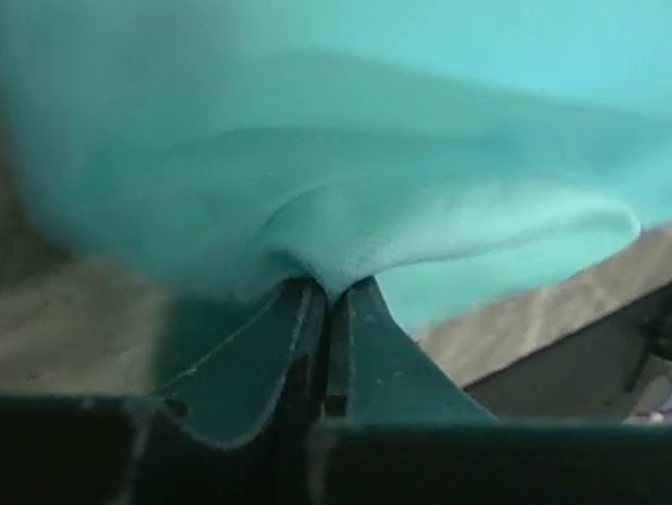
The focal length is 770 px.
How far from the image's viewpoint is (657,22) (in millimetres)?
247

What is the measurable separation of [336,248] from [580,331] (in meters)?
0.276

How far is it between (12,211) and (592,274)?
0.916 ft

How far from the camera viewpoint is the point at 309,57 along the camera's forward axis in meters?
0.168

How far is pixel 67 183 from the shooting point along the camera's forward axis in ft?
0.473

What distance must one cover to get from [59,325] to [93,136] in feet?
0.147

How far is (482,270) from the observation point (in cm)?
21.3

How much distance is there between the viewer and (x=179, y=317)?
18.8 centimetres

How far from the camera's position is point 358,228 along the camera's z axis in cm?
15.3

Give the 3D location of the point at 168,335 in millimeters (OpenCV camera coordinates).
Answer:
(-40, 19, 188)

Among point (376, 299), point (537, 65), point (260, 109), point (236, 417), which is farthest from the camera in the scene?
point (537, 65)

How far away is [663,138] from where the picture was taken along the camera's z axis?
27.9 cm

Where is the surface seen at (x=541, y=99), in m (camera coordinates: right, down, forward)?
(0.062, -0.047, 0.228)

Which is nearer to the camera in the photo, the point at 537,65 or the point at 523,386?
the point at 537,65

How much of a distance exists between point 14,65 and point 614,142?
0.199 m

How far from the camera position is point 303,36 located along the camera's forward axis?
0.538 ft

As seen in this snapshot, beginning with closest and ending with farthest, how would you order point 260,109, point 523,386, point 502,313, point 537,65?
point 260,109 → point 537,65 → point 502,313 → point 523,386

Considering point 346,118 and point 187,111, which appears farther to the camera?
point 346,118

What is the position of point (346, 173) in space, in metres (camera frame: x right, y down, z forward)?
(0.003, -0.018, 0.173)

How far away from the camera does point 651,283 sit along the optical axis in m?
0.425

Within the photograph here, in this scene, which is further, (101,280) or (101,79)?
(101,280)

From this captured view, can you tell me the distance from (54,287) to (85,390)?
0.033 metres
